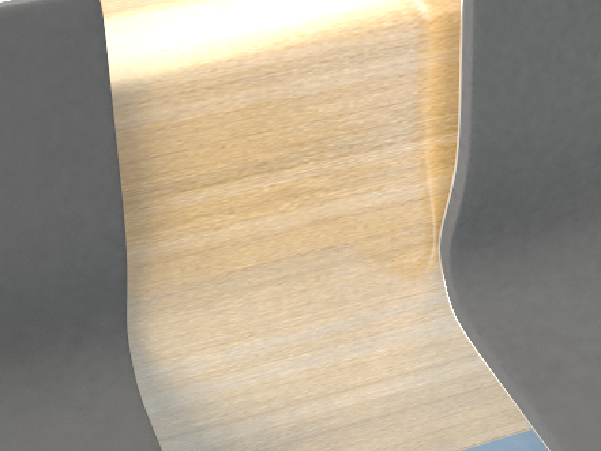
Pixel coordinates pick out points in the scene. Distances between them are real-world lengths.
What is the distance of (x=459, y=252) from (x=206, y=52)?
1.63ft

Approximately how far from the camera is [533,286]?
1.79 metres

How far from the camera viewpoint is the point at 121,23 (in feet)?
4.73

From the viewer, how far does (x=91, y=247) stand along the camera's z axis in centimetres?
144

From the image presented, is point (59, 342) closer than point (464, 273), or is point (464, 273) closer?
point (59, 342)

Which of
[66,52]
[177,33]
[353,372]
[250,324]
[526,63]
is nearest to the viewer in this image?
[66,52]

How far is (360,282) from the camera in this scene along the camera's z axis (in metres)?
1.74

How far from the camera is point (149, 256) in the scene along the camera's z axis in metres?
1.57

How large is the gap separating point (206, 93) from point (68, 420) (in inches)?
17.7

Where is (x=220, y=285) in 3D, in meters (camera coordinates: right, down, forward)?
(-0.11, 0.08, 1.64)

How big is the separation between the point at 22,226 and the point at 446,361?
0.76 metres

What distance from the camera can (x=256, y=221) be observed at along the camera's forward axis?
161 centimetres

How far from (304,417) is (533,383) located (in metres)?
0.35

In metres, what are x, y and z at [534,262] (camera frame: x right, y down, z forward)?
(0.33, 0.05, 1.79)

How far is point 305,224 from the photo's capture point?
165 cm

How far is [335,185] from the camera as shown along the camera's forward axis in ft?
5.39

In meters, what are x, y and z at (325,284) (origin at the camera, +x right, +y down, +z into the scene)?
(0.03, 0.08, 1.71)

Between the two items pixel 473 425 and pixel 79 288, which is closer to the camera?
pixel 79 288

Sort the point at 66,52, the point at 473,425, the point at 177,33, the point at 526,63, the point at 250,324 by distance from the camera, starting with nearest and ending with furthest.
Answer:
the point at 66,52 → the point at 177,33 → the point at 526,63 → the point at 250,324 → the point at 473,425

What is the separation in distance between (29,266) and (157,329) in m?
0.26

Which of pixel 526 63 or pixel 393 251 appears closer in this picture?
pixel 526 63

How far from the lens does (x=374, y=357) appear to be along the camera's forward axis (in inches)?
71.6

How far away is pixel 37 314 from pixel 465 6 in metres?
0.66
